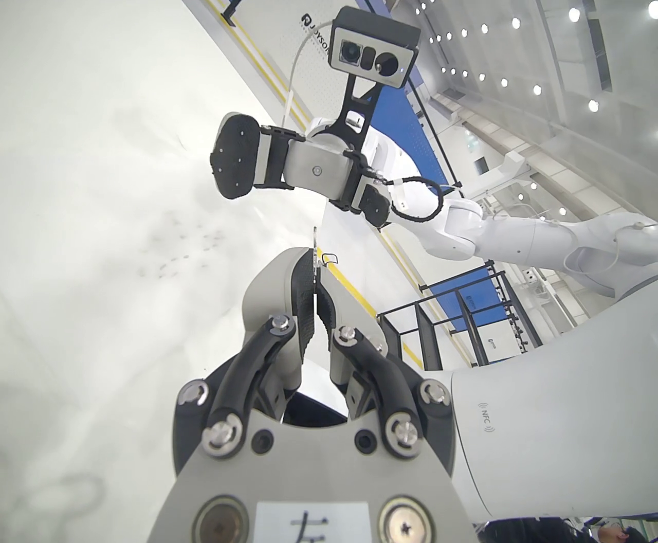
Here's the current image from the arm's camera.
How far back from the lens is pixel <279, 4>?
1) 2.08m
2) 3.21m
Answer: 1)
Which is further into the scene, pixel <335, 217> or pixel <257, 310>?
1) pixel <257, 310>
2) pixel <335, 217>
Answer: 2)
I'd like to know the distance between pixel <571, 438> and pixel <252, 35>.
1) 5.08m
2) 3.37m
Answer: 2)
Pixel <160, 394> — depth?
1) 0.04m
2) 0.20m
3) 0.09m
4) 0.44m
Answer: 2)
Distance between pixel <279, 4> and pixel <257, 310> please
1) 3.18m
2) 6.62m
Answer: 1)
Is pixel <543, 49> more remote from the camera than pixel <571, 438>?
1) No
2) Yes
Answer: 2)
Give an estimate of the distance between pixel <335, 217> and pixel <160, 394>.
1) 2.41m
2) 4.37m
Answer: 1)
